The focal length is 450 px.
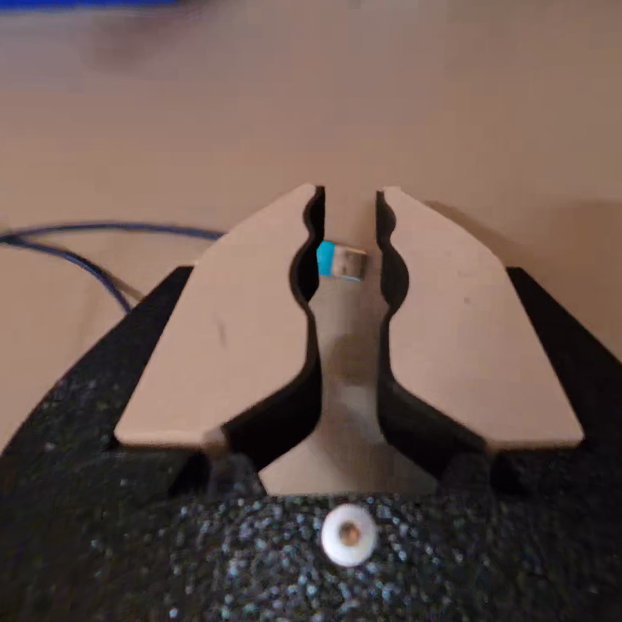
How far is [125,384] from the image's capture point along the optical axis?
2.98 inches

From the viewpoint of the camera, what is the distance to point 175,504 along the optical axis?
59 mm

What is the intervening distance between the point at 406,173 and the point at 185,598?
0.164 meters

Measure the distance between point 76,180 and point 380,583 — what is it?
21.6cm

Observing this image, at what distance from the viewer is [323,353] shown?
0.184 m

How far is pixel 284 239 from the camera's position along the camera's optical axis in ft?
0.333

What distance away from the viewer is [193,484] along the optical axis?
0.228 ft

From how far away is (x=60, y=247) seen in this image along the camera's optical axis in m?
0.209

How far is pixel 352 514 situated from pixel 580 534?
2.5cm

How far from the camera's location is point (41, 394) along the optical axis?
0.678 feet

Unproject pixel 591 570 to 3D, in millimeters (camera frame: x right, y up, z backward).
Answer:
(29, -26, -50)

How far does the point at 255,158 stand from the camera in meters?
0.194

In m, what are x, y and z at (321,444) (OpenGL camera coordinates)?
(0.005, -0.047, -0.182)

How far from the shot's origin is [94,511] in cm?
6.3

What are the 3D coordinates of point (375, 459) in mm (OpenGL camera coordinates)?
(25, -52, -178)
